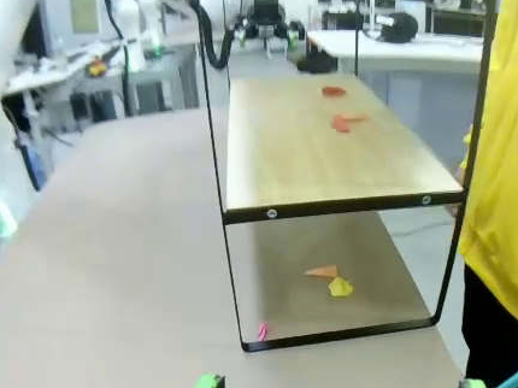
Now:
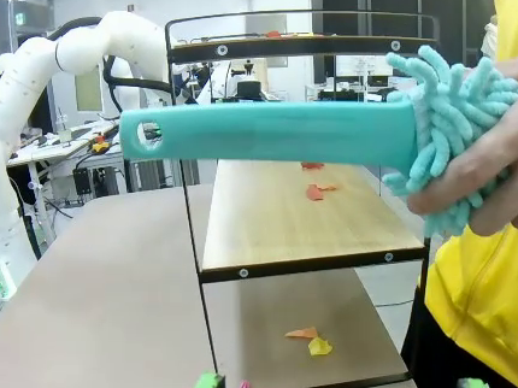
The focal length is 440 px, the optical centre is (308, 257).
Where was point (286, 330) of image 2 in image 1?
[305, 268]
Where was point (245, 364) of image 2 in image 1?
[262, 305]
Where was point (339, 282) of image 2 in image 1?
[358, 218]
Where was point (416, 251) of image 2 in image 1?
[454, 194]
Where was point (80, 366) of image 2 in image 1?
[86, 307]
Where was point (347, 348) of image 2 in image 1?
[369, 290]
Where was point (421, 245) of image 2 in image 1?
[459, 188]
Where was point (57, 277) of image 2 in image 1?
[58, 211]
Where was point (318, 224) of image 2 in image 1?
[349, 162]
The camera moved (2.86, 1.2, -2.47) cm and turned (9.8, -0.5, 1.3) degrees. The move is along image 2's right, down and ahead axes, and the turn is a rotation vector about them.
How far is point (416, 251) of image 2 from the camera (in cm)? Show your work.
Match in image 1: (454, 194)
Lens distortion: too large to triangulate
Depth ≈ 34.9 cm
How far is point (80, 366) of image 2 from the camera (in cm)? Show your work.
Match in image 1: (86, 307)
Lens distortion: too large to triangulate
Depth ≈ 53.9 cm
